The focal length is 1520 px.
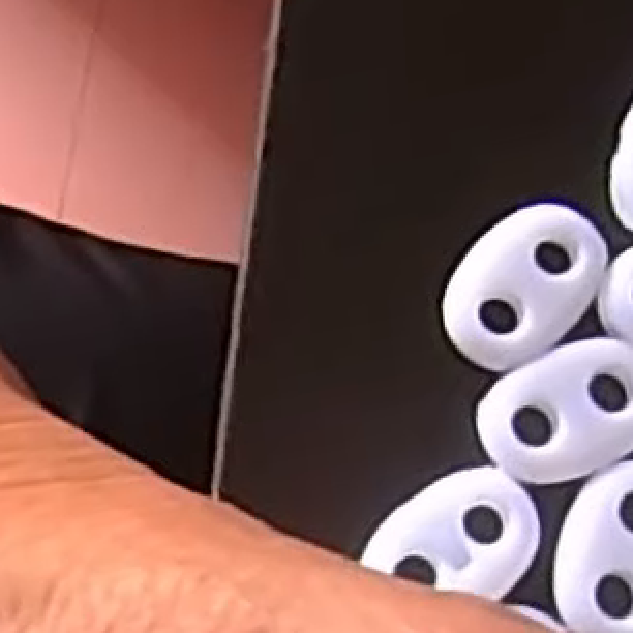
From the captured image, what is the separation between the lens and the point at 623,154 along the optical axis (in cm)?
19.5

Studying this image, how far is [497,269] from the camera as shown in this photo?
188 mm

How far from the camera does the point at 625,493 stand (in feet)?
0.60

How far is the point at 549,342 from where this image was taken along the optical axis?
0.613 ft

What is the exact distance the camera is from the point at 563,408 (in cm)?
18.5

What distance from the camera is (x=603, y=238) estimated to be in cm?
19.0

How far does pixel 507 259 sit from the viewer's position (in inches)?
7.40
